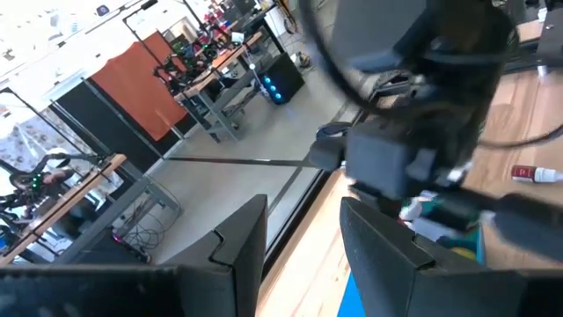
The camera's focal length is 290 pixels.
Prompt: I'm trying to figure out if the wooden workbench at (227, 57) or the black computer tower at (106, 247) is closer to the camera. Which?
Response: The black computer tower

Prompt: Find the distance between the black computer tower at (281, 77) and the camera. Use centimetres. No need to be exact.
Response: 360 centimetres

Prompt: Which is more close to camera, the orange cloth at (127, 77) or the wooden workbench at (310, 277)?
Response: The wooden workbench

